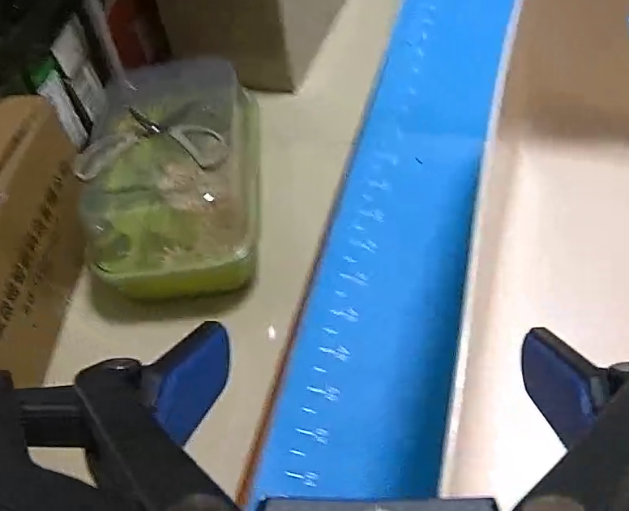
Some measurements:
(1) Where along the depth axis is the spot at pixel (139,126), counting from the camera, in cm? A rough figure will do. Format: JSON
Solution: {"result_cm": 79}
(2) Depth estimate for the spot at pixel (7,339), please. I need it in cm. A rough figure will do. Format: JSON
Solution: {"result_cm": 68}
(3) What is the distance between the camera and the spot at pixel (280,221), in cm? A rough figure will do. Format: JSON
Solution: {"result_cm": 88}
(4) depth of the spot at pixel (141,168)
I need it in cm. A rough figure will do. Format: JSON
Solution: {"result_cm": 75}
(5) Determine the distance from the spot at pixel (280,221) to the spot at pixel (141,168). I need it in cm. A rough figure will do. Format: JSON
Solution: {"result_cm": 22}
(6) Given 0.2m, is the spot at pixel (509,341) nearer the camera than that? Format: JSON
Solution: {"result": false}
